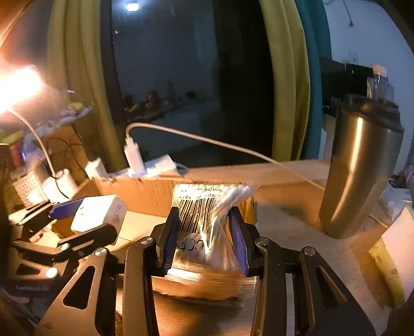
distance from camera to the tissue pack at (99, 215): 11.6 centimetres.
the barcode at (203, 209)–the spot at pixel (179, 191) distance: 3.1 centimetres.
range the tissue pack at (99, 215) to the spot at pixel (167, 295): 10.8 centimetres.
